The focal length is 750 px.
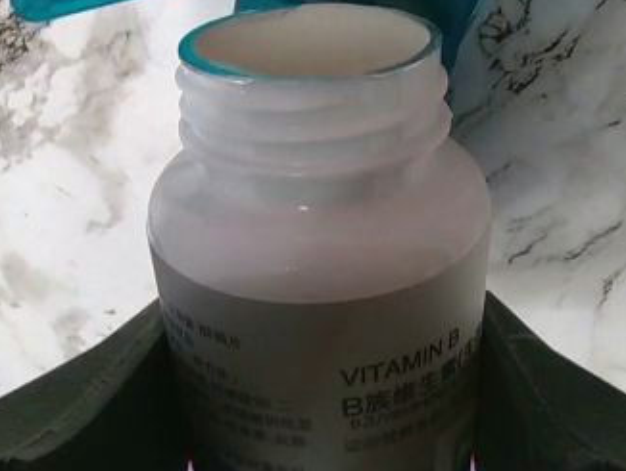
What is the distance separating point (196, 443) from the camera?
0.120 m

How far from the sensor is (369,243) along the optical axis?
93 millimetres

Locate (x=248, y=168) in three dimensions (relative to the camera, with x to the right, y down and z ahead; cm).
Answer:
(-0.8, -0.8, 9.3)

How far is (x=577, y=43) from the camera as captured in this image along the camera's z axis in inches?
5.23

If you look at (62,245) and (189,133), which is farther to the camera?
(62,245)

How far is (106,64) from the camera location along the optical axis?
193 millimetres

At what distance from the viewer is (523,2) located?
5.22 inches

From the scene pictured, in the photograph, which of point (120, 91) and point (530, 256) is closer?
point (530, 256)

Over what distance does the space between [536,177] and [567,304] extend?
1.45 inches

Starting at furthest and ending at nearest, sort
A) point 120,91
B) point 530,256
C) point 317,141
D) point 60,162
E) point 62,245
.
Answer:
point 62,245 → point 60,162 → point 120,91 → point 530,256 → point 317,141

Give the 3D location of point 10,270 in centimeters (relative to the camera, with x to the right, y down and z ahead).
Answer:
(-11.2, 1.3, 28.8)

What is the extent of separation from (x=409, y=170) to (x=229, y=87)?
0.083 feet

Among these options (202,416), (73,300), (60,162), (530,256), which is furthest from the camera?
(73,300)

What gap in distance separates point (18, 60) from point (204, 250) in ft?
0.451

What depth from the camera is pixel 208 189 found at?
9.9 cm

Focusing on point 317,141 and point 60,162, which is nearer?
point 317,141

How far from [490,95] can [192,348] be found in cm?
7.9

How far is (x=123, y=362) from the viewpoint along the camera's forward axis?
104 mm

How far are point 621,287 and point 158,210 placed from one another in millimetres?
109

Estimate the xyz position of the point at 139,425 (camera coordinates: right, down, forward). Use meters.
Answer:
(-0.024, 0.026, 0.105)

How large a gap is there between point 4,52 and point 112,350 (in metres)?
0.131

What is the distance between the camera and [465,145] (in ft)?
0.521

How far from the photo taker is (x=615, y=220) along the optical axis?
0.504 ft
